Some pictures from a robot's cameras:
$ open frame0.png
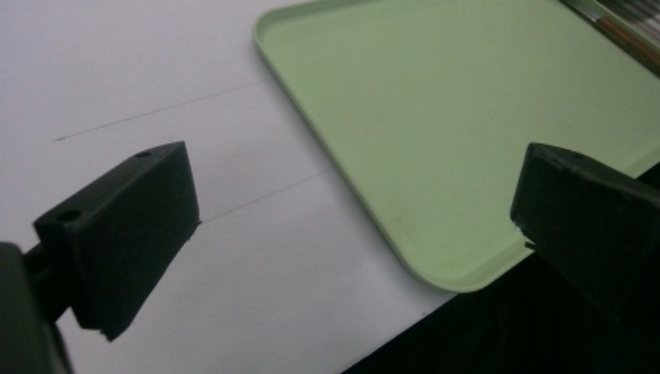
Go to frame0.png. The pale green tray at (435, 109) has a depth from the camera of 26.7cm.
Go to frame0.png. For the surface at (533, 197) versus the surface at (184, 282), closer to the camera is the surface at (533, 197).
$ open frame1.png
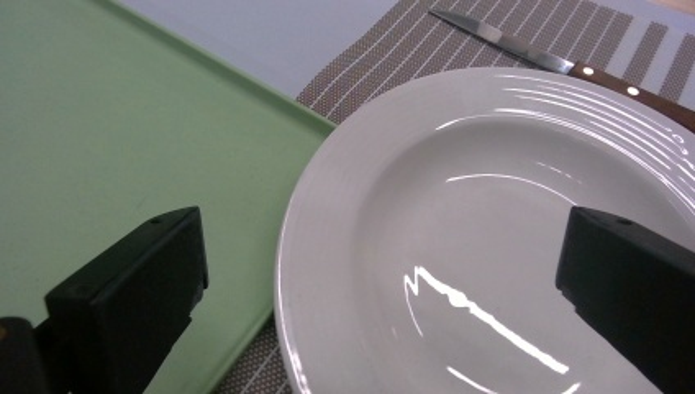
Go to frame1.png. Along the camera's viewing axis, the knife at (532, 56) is 24.0cm out.
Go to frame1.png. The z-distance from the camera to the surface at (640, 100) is 21.2cm.
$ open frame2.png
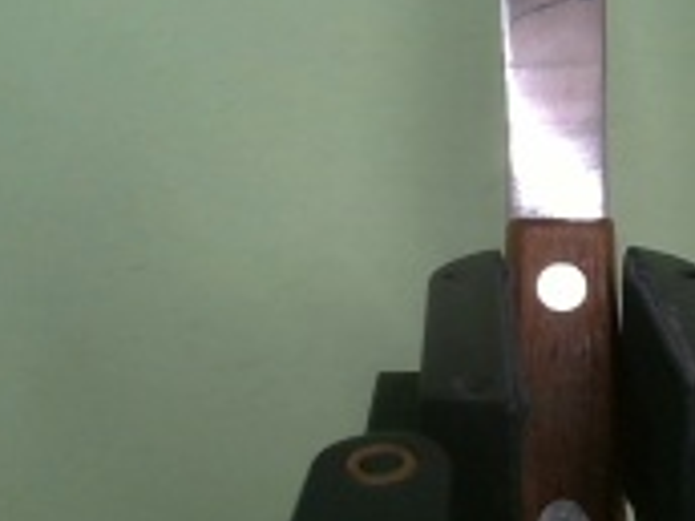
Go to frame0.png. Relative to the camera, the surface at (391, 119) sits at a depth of 25.5cm.
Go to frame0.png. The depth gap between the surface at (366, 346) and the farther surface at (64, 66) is 6.5cm.
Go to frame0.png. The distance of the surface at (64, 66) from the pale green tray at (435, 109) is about 27.7cm.
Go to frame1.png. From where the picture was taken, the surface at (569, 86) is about 18.5cm away.
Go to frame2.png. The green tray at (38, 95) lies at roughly 18.3cm from the camera.
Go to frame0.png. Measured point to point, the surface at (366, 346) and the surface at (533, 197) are 12.9cm apart.
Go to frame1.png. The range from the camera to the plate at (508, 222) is 18.0cm.
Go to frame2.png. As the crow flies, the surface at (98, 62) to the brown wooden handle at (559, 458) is 13.2cm.
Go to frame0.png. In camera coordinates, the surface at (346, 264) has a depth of 19.8cm.
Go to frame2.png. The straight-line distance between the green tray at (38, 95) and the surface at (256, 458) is 8.5cm.
